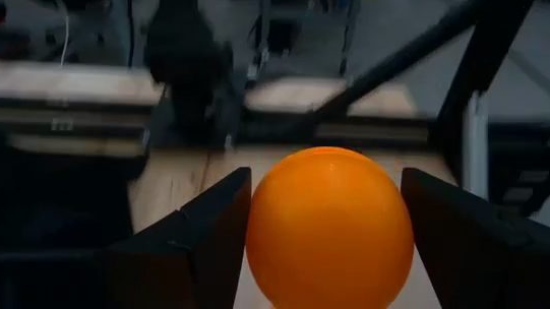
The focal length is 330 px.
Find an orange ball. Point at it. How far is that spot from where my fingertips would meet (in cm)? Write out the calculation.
Where the fingertips would meet: pixel (329, 186), depth ≈ 11.0 cm
Orange ball: pixel (331, 239), depth ≈ 8.8 cm
Forward = object depth - fingertip depth = 8.8 - 11.0 = -2.2 cm
Right of the fingertips ≈ -0.1 cm
Down from the fingertips ≈ 1.0 cm
Distance = sqrt(forward^2 + right^2 + down^2) = sqrt((-2.2)^2 + (-0.1)^2 + 1.0^2) = 2.4 cm
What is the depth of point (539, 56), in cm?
297.2
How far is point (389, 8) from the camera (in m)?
3.653
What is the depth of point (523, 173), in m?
0.498
